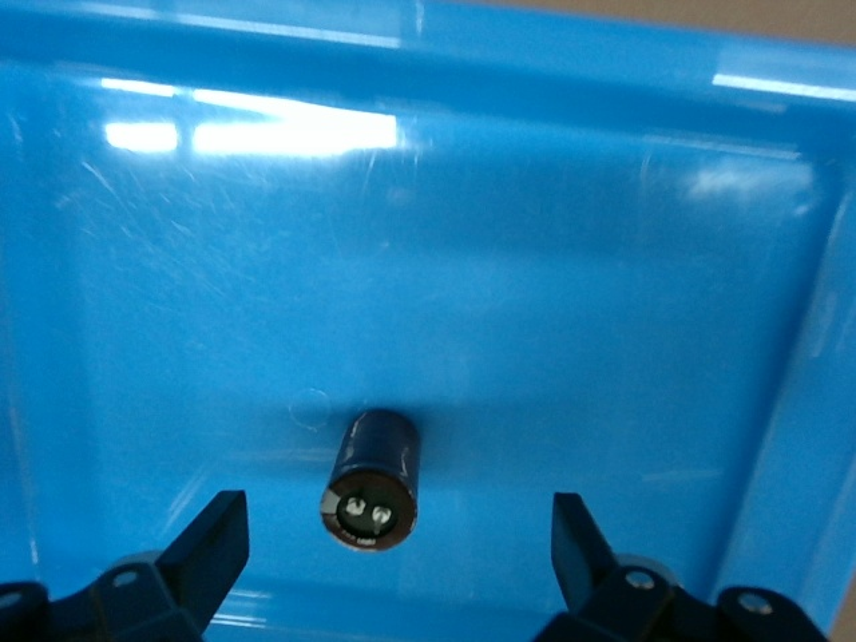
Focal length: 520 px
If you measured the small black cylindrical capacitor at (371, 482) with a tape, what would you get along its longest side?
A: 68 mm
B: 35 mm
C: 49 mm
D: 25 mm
C: 49 mm
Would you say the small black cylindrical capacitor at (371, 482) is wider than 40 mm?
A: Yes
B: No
B: No
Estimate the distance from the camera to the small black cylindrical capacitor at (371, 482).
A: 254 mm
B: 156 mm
B: 156 mm
